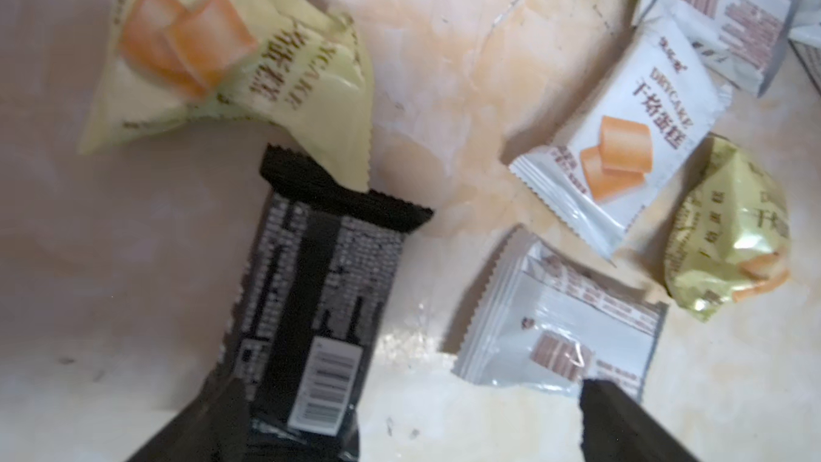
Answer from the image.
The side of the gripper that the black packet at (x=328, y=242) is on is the left.
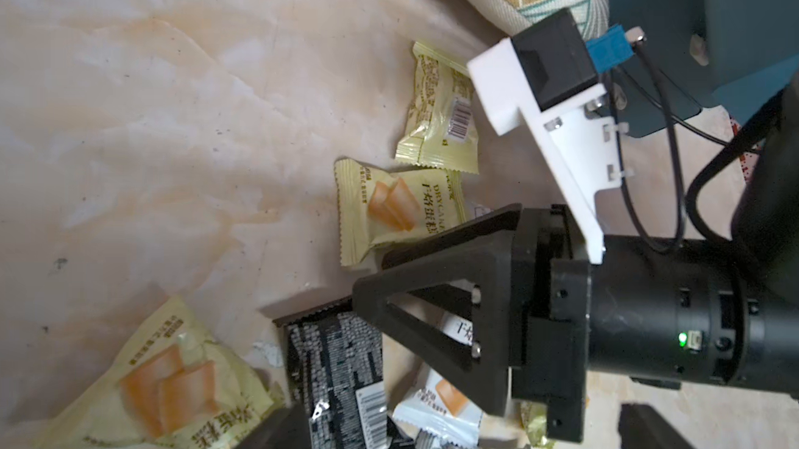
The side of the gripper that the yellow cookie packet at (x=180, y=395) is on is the left.
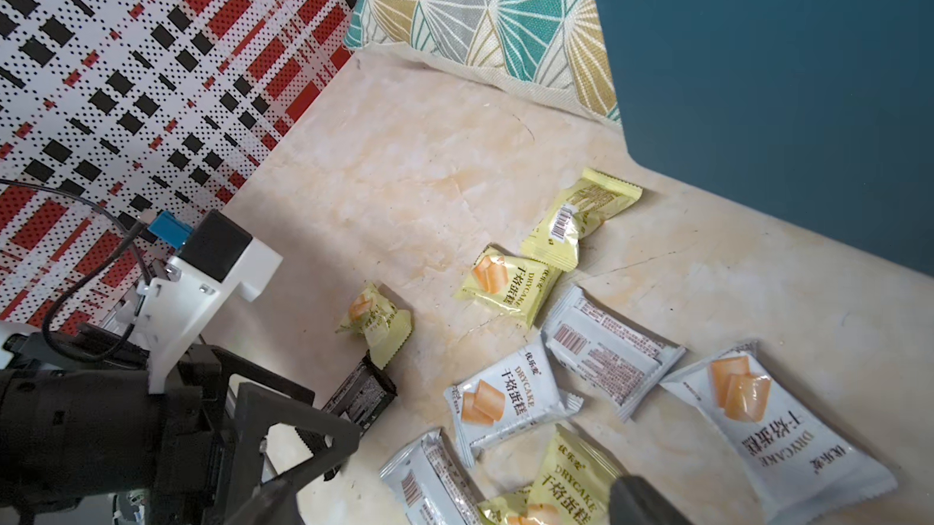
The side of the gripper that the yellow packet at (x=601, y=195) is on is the right.
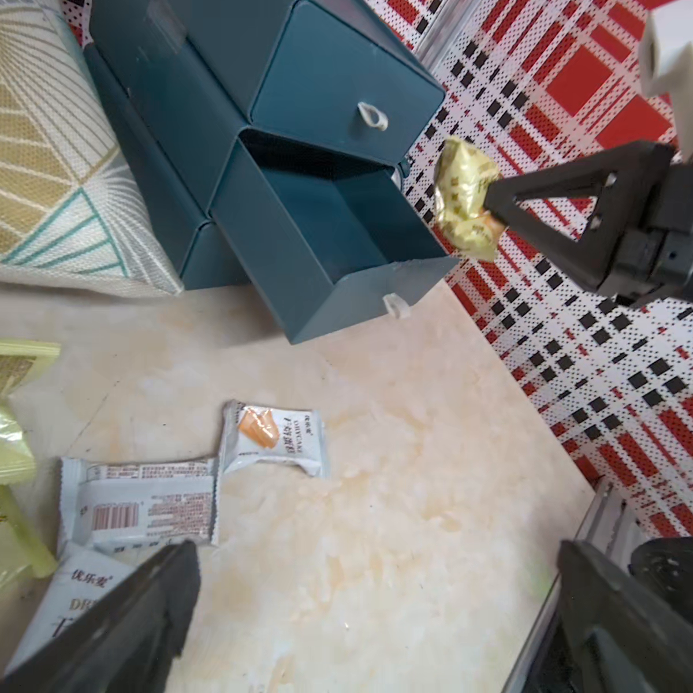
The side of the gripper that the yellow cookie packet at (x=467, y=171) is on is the right.
